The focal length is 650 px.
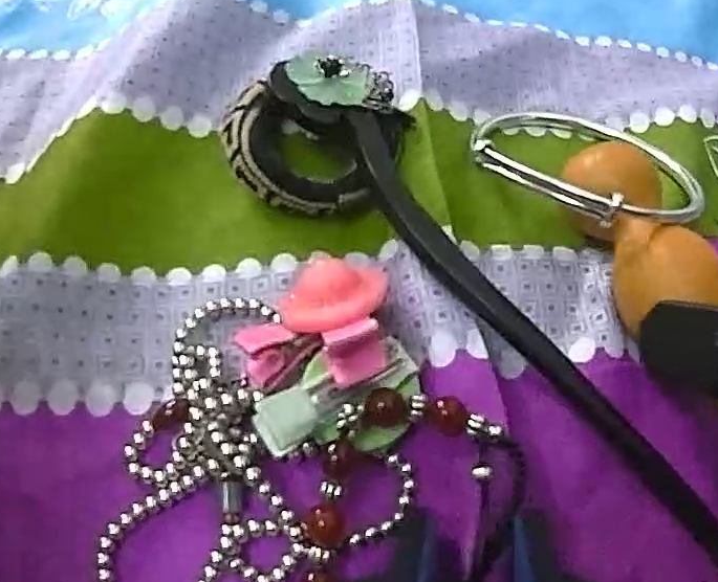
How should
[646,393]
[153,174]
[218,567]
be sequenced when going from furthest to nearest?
[153,174] → [646,393] → [218,567]

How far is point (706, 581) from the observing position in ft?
0.38

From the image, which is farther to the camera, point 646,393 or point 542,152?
point 542,152

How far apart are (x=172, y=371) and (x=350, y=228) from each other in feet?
0.18

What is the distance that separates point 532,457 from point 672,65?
0.560 ft

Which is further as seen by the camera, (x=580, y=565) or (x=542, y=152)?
(x=542, y=152)

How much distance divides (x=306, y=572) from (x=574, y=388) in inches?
2.70

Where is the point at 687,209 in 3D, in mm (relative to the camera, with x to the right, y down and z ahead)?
(83, -23, 150)

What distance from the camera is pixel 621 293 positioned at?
0.474 ft

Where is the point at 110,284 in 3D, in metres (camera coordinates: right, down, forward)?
(-0.059, -0.003, 0.145)

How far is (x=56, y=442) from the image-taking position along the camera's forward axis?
0.13 metres

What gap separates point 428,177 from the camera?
0.16 m

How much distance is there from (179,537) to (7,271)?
0.07 meters

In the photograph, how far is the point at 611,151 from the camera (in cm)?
15.3

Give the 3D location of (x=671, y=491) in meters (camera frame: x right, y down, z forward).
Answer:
(0.068, 0.043, 0.124)

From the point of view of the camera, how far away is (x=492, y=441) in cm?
12.2

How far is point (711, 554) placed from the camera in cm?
11.8

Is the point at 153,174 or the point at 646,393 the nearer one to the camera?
the point at 646,393

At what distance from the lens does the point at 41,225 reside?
145 mm

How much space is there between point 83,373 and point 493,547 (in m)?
0.10

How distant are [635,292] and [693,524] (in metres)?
0.06

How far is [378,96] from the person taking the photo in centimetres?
16.4

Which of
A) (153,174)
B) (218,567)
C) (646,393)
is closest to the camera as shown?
(218,567)
